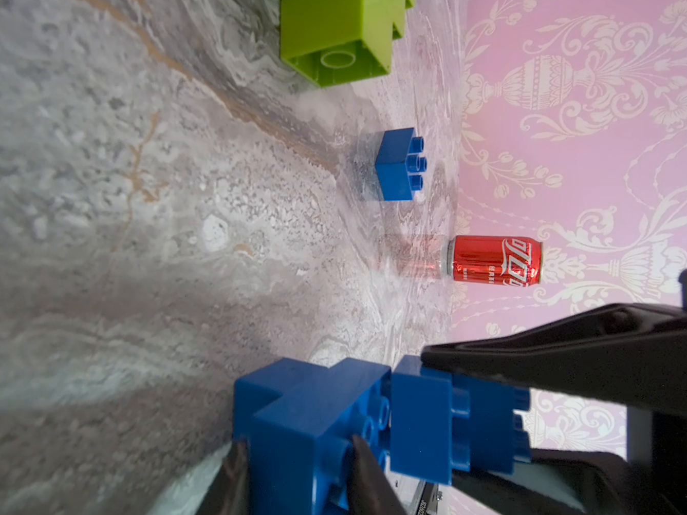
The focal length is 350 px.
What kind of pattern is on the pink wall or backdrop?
It has a pale, ornate pattern of urns, scrolls and flowers.
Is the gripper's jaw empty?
No, it's holding a blue block.
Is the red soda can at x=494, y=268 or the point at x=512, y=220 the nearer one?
The red soda can at x=494, y=268 is nearer.
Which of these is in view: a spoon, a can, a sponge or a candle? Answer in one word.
Can
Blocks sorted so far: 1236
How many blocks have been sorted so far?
So far, 1236 blocks have been sorted.
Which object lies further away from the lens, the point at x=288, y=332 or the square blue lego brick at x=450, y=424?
The point at x=288, y=332, it's more distant.
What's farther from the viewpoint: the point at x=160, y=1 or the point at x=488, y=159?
The more distant is the point at x=488, y=159.
